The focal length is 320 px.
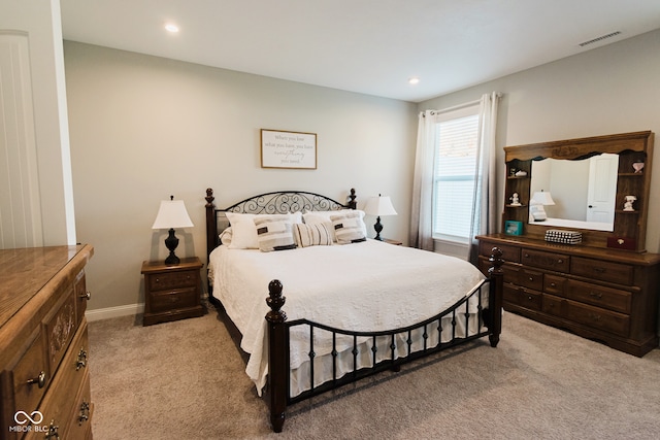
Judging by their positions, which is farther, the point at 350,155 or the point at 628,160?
the point at 350,155

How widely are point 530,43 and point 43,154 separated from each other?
12.3ft

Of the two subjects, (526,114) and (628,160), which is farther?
(526,114)

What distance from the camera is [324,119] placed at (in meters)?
4.29

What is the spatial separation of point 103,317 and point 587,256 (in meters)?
4.63

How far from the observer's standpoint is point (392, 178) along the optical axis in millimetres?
4949

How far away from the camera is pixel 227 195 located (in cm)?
377

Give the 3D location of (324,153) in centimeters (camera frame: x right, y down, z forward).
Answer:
(-8, -90, 434)

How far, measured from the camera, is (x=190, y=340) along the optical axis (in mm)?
2822

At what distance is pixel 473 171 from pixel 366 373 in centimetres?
322

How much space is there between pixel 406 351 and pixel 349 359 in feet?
1.59

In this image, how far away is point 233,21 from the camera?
2.62 meters

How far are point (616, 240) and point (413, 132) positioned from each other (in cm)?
294

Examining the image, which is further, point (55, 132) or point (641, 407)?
point (641, 407)

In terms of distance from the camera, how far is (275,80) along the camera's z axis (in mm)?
3939

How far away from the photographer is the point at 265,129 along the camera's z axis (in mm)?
3916

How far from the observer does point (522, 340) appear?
9.25 ft

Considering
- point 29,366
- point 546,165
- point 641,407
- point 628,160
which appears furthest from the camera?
point 546,165

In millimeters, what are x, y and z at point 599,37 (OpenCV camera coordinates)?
(2390, -1617, 2848)

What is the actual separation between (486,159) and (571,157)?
91cm

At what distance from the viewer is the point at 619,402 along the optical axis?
79.4 inches

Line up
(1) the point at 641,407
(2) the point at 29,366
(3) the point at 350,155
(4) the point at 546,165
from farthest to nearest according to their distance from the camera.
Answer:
(3) the point at 350,155, (4) the point at 546,165, (1) the point at 641,407, (2) the point at 29,366

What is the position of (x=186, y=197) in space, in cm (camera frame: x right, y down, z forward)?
(-159, -25, 356)
